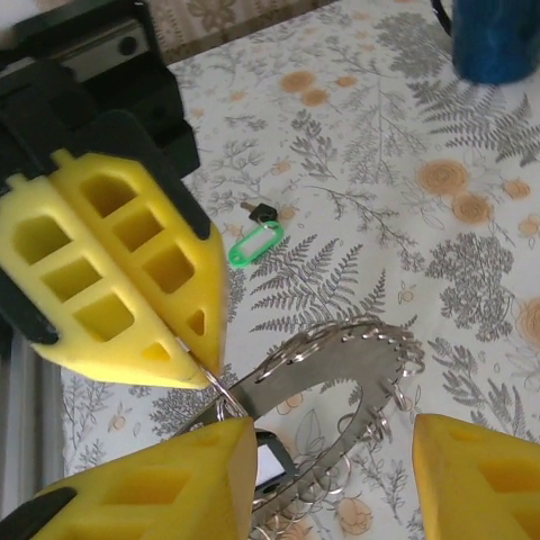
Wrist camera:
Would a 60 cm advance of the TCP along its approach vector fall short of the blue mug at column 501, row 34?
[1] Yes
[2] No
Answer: [2] No
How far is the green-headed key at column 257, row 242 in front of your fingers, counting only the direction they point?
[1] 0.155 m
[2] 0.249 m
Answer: [2] 0.249 m
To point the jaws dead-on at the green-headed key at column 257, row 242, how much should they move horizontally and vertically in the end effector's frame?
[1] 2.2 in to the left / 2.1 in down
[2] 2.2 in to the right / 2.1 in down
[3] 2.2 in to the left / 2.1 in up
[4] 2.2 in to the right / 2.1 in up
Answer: [1] 2.2 in to the left / 2.1 in down
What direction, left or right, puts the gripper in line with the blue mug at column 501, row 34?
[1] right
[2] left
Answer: [1] right
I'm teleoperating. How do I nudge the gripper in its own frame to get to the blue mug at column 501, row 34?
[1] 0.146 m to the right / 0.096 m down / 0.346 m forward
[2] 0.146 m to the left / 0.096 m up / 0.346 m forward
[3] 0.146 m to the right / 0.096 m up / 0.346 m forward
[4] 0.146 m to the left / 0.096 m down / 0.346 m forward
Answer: [3] 0.146 m to the right / 0.096 m up / 0.346 m forward
